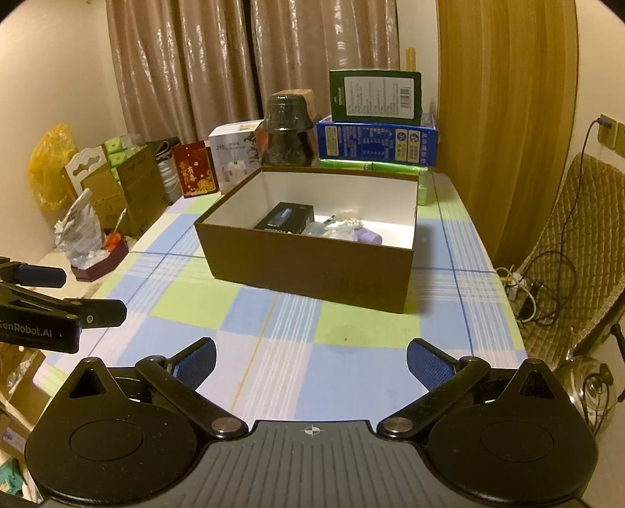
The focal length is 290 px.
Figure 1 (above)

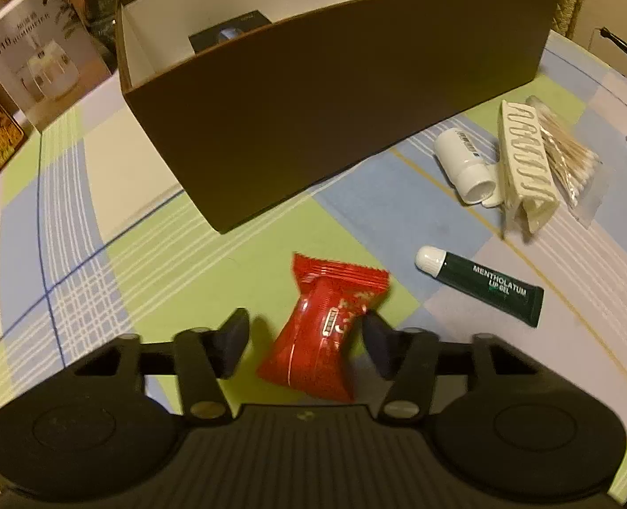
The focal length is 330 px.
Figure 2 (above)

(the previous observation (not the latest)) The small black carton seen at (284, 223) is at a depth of 55.4 cm.
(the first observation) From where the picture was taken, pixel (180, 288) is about 50.5 cm away.
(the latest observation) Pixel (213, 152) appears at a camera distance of 15.4 cm.
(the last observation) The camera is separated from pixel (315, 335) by 15.0 cm.
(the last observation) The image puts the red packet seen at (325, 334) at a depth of 14.9 cm.
